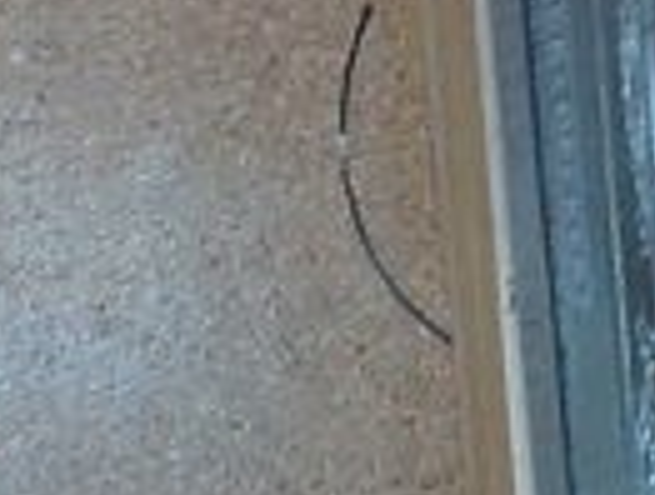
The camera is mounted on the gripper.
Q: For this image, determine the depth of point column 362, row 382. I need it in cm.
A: 33.6 cm.
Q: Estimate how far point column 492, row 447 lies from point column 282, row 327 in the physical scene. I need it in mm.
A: 59 mm.
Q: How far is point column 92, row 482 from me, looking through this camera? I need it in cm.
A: 33.3 cm.
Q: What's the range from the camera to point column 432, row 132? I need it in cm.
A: 32.6 cm.
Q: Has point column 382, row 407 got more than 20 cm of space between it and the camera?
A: Yes.
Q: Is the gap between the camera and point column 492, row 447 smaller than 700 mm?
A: Yes.
